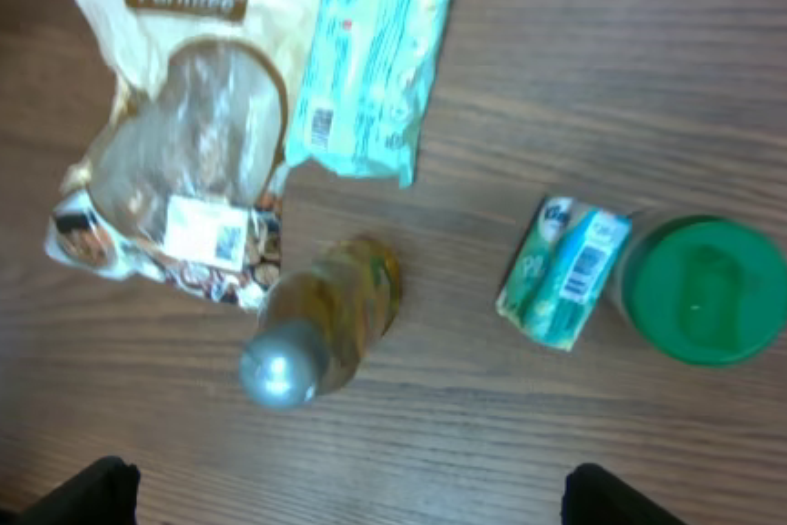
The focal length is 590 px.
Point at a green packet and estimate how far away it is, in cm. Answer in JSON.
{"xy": [578, 234], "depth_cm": 29.4}
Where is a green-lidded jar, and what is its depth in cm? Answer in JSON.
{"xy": [704, 277], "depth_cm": 25.5}
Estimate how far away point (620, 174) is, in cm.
33.2
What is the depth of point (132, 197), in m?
0.36
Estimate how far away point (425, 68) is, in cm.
32.7
